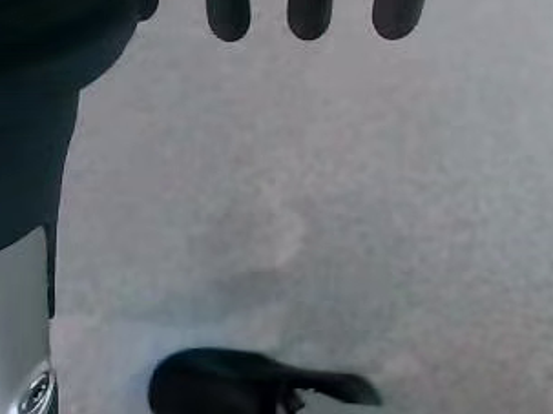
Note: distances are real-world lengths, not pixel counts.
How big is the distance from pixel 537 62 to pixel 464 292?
9.09 inches

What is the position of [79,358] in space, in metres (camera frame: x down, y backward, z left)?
(0.134, -0.519, 0.176)

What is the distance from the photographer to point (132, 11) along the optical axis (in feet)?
0.276

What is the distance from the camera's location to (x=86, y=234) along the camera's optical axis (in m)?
0.534

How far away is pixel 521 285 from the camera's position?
519 millimetres

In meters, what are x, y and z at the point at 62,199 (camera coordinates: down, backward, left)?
(-0.007, -0.539, 0.203)

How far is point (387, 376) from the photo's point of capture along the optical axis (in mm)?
511

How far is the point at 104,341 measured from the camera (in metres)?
0.520

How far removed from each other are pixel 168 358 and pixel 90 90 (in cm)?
26.8

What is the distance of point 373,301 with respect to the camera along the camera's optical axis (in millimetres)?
520

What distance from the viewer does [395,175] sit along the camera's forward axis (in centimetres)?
53.7

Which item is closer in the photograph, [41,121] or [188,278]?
[41,121]

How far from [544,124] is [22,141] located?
21.46 inches

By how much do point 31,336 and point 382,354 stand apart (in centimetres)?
43.0

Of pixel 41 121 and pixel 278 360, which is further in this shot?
pixel 278 360

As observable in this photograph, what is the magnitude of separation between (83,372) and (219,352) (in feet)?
0.405

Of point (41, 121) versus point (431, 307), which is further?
point (431, 307)

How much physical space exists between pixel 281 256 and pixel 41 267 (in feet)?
1.377

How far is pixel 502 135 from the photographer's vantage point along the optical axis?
54.0 cm

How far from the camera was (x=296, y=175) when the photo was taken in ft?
1.766

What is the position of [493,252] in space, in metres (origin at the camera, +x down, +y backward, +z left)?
(0.039, -0.524, -0.192)
